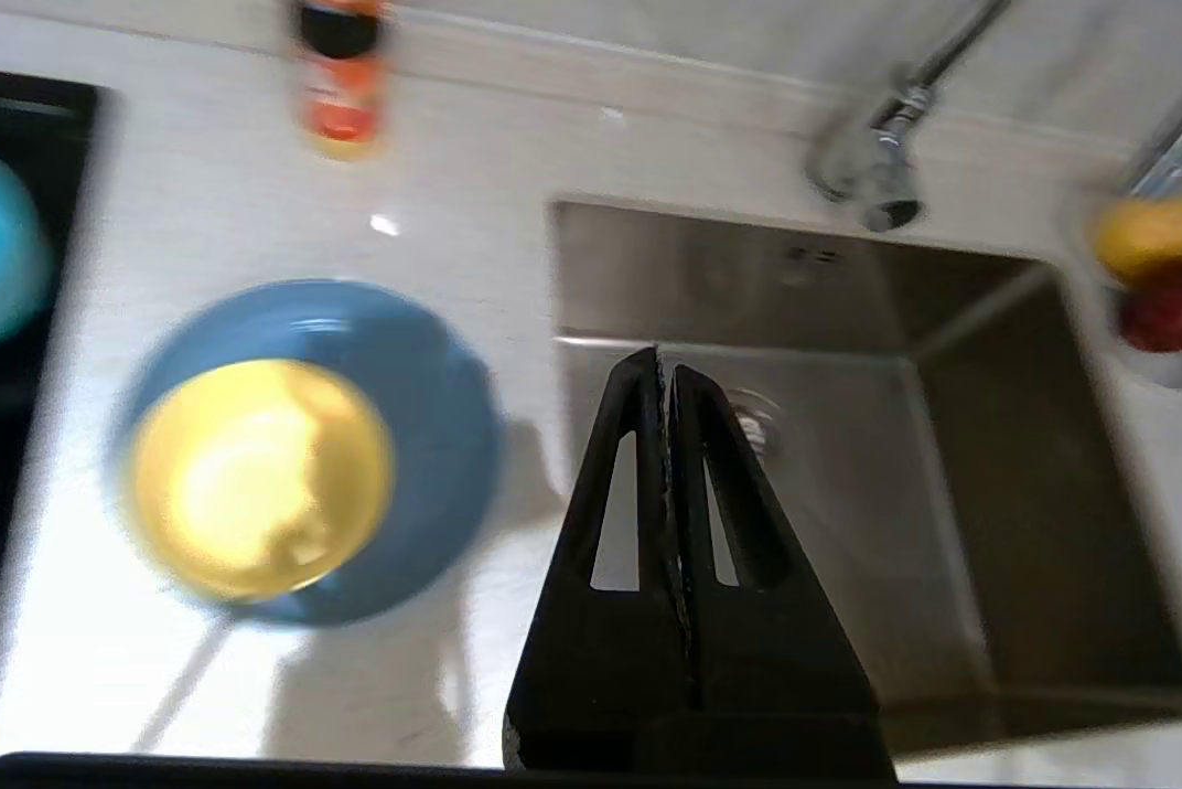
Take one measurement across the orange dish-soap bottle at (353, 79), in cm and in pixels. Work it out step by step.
Real size ≈ 5.4 cm
Endpoints: (298, 79), (384, 79)
Size in the image = 384 - 298 = 86 px
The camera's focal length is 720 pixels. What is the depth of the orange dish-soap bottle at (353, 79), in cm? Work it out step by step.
Depth = focal length · real size / size in the image = 720 · 5.4 / 86 = 45.2 cm
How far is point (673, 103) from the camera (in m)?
0.606
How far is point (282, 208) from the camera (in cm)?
47.7
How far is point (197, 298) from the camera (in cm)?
43.8
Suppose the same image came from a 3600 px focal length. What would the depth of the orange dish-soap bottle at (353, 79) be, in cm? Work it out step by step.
Depth = focal length · real size / size in the image = 3600 · 5.4 / 86 = 226.0 cm
